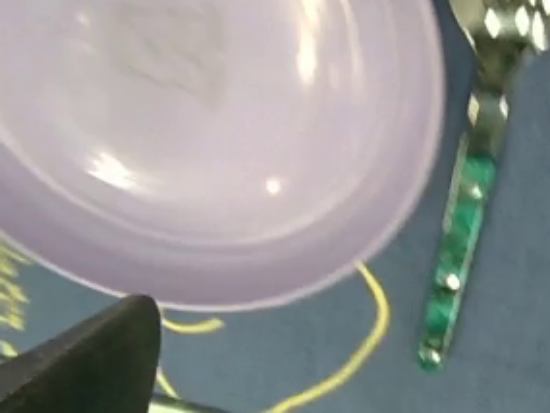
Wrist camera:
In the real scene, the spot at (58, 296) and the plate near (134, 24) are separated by 15 cm, point to point.
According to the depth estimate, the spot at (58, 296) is 37 cm from the camera.
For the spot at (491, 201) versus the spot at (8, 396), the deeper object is the spot at (491, 201).
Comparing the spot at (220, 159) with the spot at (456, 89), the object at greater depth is the spot at (220, 159).
